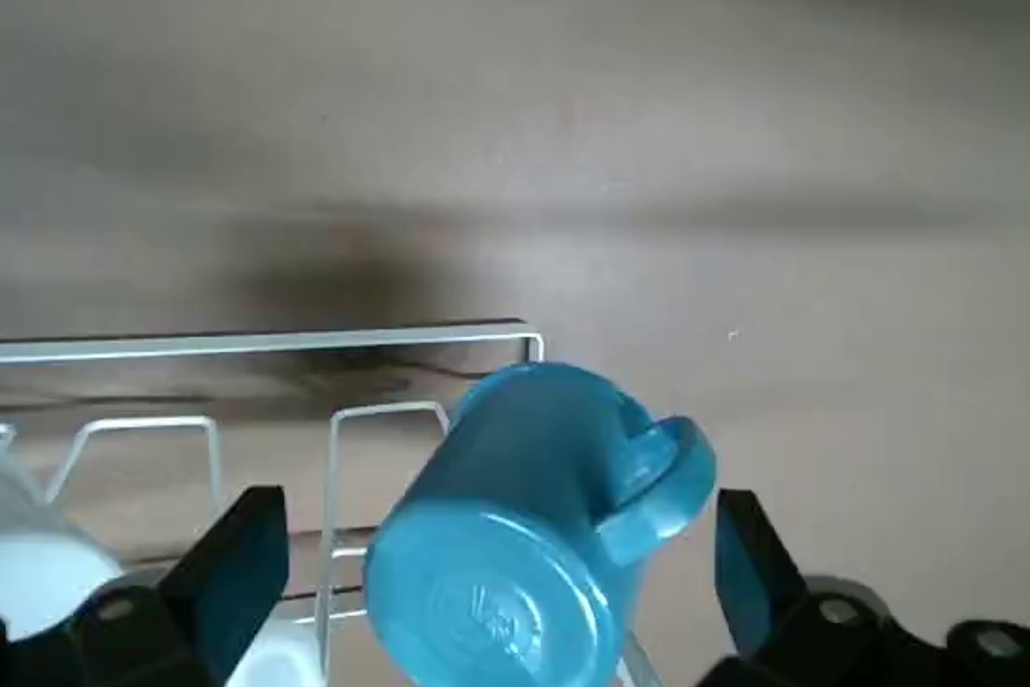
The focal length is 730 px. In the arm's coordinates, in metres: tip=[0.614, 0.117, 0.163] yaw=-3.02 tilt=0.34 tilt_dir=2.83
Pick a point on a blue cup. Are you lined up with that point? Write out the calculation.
Blue cup: pixel (524, 558)
Spot straight below the gripper: (491, 470)
Error right in the picture ≈ 0.003 m
Error up in the picture ≈ -0.015 m
Picture right, in the arm's axes = (cos(yaw), sin(yaw)) = (cos(-3.02), sin(-3.02)) = (-0.993, -0.121)
Picture up, in the arm's axes = (-sin(yaw), cos(yaw)) = (0.121, -0.993)
Move = error right × picture right + error up × picture up = 0.003 × (-0.993, -0.121) + (-0.015) × (0.121, -0.993) = (-0.005, 0.015) m
Target = tip + move = (0.614, 0.117) + (-0.005, 0.015) = (0.609, 0.132) m
Distance to move = √((-0.005)² + 0.015²) = 0.016 m
Lined up (within 0.02 m)? 0.016 < 0.02, so yes
